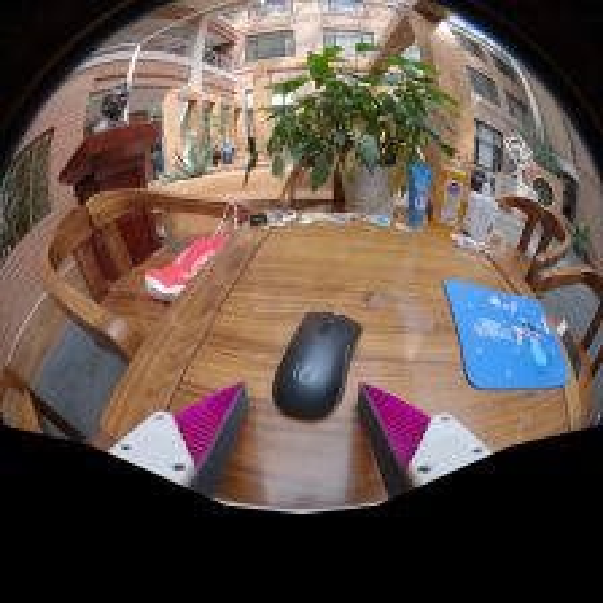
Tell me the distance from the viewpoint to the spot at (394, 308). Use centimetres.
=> approx. 29.2 centimetres
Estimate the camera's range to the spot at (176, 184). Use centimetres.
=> approx. 200.2 centimetres
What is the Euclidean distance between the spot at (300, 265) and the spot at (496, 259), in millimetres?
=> approx. 472 millimetres
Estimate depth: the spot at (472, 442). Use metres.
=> approx. 0.065 metres
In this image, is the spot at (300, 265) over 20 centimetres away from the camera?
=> yes
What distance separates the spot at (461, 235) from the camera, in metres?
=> approx. 0.495 metres
